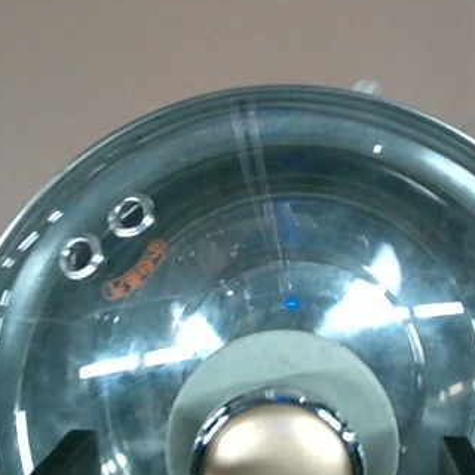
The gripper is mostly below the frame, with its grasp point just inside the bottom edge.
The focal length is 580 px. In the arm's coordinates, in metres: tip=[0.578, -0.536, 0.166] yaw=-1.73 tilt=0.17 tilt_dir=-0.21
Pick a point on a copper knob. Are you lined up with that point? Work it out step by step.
Copper knob: pixel (279, 468)
Going straight down, the gripper lands at: (269, 465)
Gap right in the picture ≈ 0.005 m
Gap up in the picture ≈ 0.007 m
Picture right, in the arm's axes = (cos(yaw), sin(yaw)) = (cos(-1.73), sin(-1.73)) = (-0.159, -0.987)
Picture up, in the arm's axes = (-sin(yaw), cos(yaw)) = (0.987, -0.159)
Move = gap right * picture right + gap up * picture up = 0.005 * (-0.159, -0.987) + 0.007 * (0.987, -0.159) = (0.006, -0.006) m
Goal = tip + move = (0.578, -0.536) + (0.006, -0.006) = (0.584, -0.542) m
Distance to move = sqrt(0.006^2 + (-0.006)^2) = 0.008 m
Lined up (within 0.02 m)? 0.008 < 0.02, so yes
